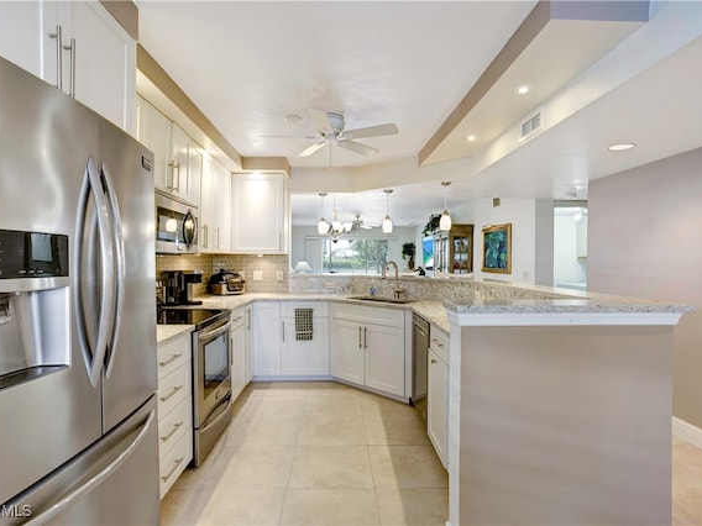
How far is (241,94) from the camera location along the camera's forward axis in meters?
2.47

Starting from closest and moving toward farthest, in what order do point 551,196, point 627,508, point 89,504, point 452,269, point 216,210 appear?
point 89,504 → point 627,508 → point 216,210 → point 551,196 → point 452,269

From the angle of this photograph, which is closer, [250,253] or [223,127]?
[223,127]

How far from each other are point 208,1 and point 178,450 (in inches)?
91.3

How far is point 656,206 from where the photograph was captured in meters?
3.04

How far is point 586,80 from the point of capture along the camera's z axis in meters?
1.85

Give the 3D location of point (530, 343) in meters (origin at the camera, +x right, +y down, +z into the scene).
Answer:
(0.83, 0.37, 1.66)

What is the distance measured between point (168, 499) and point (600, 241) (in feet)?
13.9

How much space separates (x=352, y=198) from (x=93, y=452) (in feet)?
17.4

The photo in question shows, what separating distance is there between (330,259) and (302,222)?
1579mm

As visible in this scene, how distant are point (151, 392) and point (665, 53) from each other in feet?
8.18

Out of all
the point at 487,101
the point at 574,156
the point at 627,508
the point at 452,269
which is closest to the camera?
the point at 627,508

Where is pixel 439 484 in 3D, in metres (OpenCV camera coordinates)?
(0.52, 1.32, 2.13)

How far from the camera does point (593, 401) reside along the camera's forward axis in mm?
1656

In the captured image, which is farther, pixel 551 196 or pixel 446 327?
pixel 551 196

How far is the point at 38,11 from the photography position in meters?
1.07

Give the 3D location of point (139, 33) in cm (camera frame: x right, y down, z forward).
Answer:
(-109, -118, 179)

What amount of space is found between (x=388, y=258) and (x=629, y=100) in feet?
31.8

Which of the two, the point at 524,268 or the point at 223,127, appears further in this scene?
the point at 524,268

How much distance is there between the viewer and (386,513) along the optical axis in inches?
74.5

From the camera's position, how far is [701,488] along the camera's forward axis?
85.7 inches

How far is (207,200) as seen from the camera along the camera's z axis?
3.27 m

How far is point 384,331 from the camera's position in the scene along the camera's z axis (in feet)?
11.0
